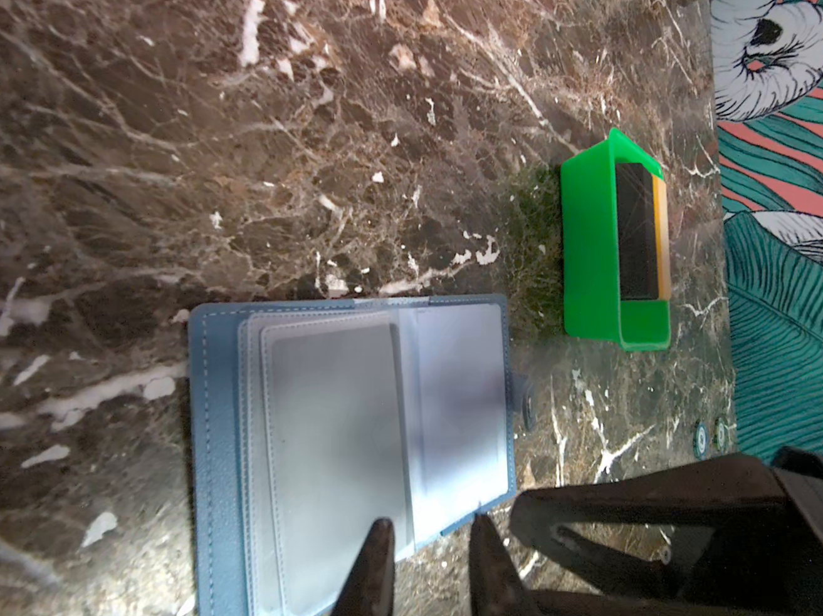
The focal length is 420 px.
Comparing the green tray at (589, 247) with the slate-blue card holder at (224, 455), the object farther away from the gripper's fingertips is the green tray.
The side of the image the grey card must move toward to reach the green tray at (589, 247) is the right.
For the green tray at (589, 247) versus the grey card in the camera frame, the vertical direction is up.
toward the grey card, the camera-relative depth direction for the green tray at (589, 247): closer
